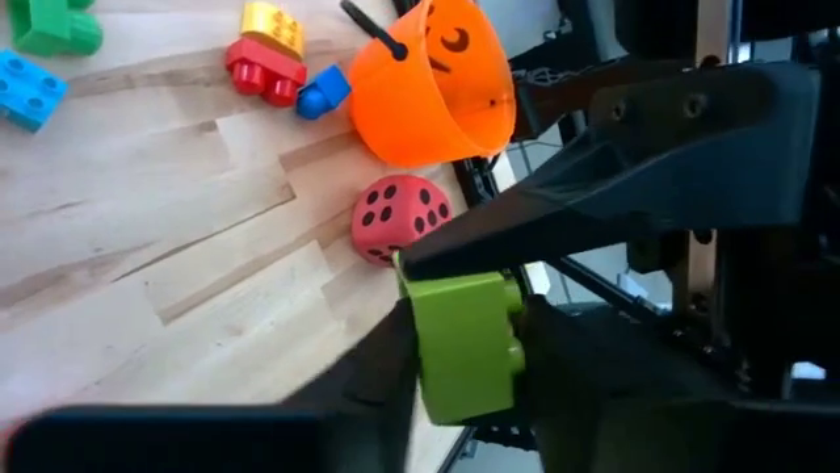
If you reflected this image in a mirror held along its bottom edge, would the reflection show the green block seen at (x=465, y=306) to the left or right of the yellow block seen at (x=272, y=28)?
right
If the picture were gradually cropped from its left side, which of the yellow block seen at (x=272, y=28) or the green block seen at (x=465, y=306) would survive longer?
the green block
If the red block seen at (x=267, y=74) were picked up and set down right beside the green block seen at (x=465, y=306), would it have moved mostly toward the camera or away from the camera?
toward the camera
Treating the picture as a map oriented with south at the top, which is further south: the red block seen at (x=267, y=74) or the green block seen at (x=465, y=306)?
the red block
